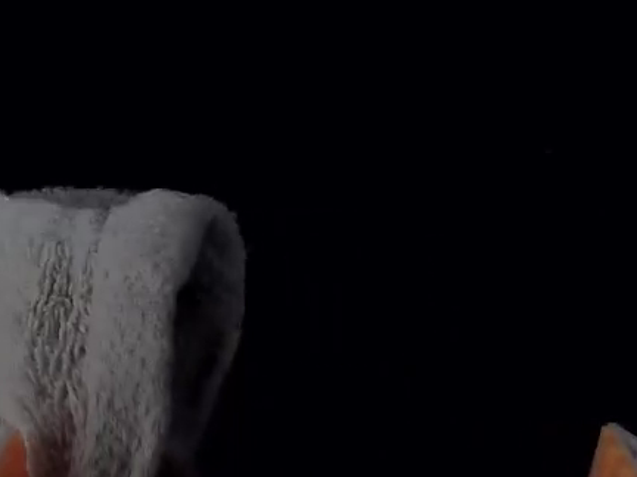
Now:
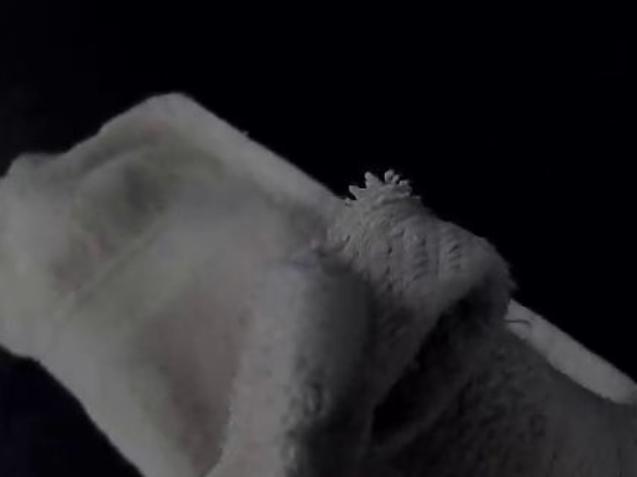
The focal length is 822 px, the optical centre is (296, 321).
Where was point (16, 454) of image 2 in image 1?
out of view
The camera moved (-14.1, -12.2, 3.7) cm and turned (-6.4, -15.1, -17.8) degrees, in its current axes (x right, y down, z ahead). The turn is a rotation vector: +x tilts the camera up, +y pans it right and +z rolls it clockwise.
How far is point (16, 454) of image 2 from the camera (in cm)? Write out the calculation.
In image 1: out of view, so can't triangulate
Estimated depth: about 31.1 cm
